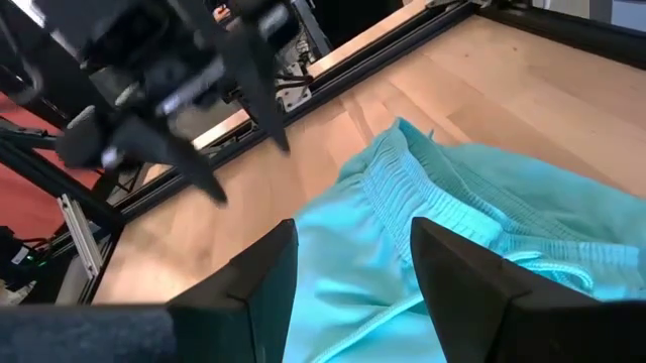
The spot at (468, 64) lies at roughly 42.1 centimetres from the camera.
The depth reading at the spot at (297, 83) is 54.4 centimetres.
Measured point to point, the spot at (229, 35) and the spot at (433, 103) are 27.6 centimetres apart.
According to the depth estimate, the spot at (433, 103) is 40.3 centimetres from the camera.
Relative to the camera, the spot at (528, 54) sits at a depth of 37.5 centimetres.
